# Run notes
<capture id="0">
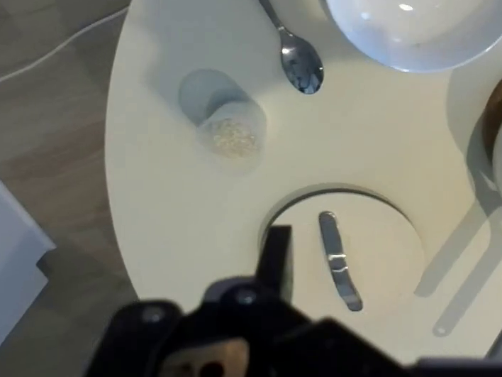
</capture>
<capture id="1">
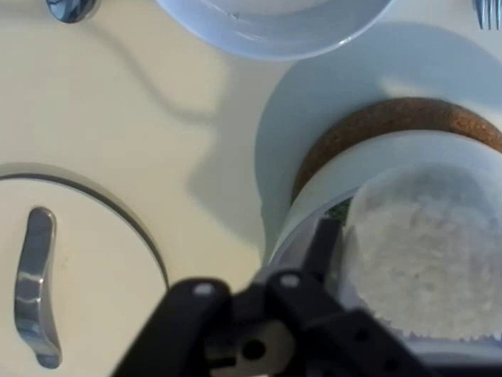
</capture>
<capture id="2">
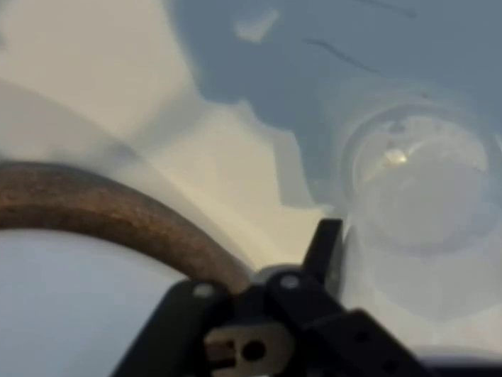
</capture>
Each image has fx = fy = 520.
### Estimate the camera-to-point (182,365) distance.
It's roughly 9.5 cm from the lens.

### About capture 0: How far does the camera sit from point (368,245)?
Close to 62.5 cm.

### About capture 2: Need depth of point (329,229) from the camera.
Depth: 14.8 cm.

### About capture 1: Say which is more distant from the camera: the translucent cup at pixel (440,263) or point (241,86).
Probably point (241,86).

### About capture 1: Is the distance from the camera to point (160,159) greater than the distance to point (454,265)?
yes

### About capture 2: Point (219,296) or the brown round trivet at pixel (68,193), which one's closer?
Point (219,296) is the nearer one.

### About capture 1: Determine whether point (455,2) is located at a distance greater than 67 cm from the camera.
no

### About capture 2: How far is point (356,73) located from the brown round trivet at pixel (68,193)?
Somewhere around 12.7 cm.

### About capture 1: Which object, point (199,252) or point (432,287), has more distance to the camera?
The more distant is point (199,252).

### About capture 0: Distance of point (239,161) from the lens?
I'd estimate 61.2 cm.

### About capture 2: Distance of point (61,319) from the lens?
Maybe 17.7 cm.

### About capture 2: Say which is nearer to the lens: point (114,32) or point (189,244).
Point (114,32) is in front.

